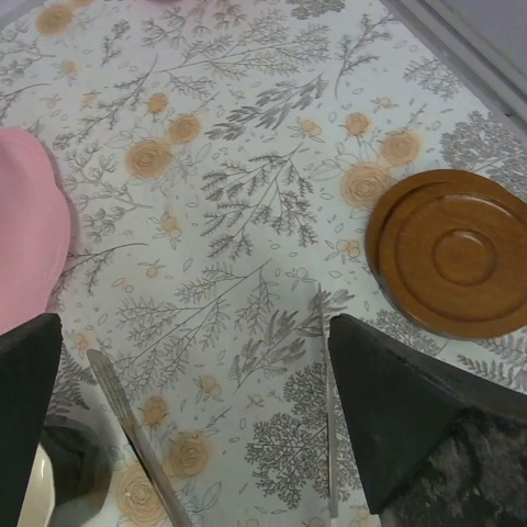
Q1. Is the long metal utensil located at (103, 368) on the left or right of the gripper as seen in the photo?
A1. left

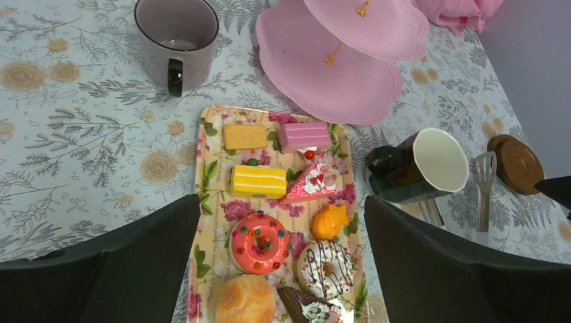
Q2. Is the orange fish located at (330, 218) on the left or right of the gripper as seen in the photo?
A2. right

